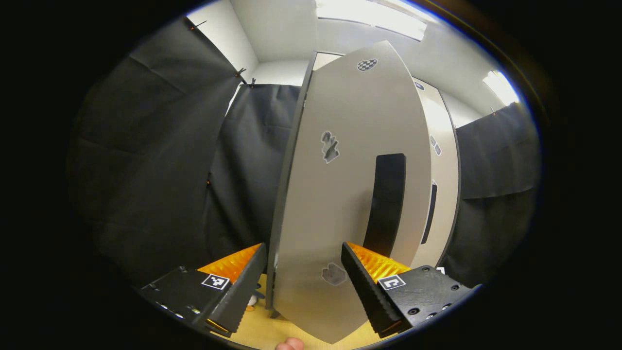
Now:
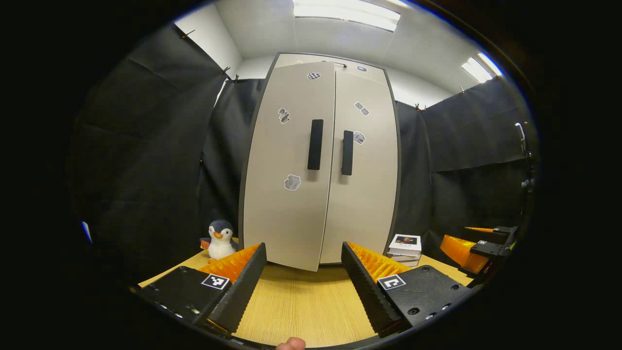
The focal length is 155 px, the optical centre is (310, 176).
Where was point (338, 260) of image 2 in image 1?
hidden
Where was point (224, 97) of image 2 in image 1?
[238, 105]
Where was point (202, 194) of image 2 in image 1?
[209, 222]
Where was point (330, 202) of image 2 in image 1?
hidden
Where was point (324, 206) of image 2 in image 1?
hidden
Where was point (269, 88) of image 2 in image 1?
[312, 99]
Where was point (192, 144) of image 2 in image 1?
[197, 162]
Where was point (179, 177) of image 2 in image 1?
[180, 203]
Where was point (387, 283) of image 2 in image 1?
on the gripper
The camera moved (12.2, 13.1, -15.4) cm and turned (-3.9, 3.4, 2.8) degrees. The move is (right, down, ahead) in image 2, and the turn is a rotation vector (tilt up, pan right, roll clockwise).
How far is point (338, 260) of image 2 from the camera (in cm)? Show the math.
Same point in image 1: hidden, so can't triangulate
Depth by eye ≈ 45.1 cm
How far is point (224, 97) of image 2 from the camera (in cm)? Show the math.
Same point in image 1: (238, 105)
Lens distortion: too large to triangulate
Depth by eye ≈ 88.2 cm
